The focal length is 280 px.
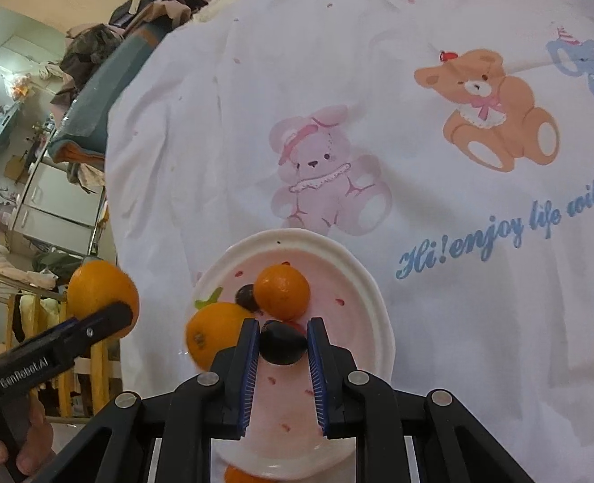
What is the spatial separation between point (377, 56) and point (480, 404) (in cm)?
31.3

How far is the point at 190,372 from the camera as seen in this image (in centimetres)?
22.4

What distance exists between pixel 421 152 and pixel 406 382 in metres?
0.161

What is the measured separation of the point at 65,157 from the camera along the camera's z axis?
34.8 centimetres

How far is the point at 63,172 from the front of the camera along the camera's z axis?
1.788 metres

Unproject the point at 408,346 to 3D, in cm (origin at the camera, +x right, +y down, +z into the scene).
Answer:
(7.2, 6.6, 15.7)

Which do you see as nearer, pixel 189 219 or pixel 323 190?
pixel 323 190

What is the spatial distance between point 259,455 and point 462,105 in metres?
0.320

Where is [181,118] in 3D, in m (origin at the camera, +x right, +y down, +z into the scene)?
(-0.190, -0.210, 0.401)

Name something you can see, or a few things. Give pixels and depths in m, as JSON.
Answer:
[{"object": "small dark grape", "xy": [281, 342], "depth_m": 0.122}, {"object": "bigger orange fruit", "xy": [216, 332], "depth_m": 0.190}, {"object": "plate", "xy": [377, 317], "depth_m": 0.163}, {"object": "white cartoon-print cloth", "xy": [450, 209], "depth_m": 0.161}, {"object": "mandarin", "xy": [281, 291], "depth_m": 0.193}]

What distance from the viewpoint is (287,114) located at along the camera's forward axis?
0.925 ft

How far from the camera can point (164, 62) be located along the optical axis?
443 millimetres

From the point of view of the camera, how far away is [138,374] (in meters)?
0.261

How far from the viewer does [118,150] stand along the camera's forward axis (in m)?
0.380

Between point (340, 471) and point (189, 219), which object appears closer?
point (340, 471)

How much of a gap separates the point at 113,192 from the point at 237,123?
0.252 meters

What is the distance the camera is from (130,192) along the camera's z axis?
1.233 feet

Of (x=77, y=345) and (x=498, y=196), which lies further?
(x=498, y=196)
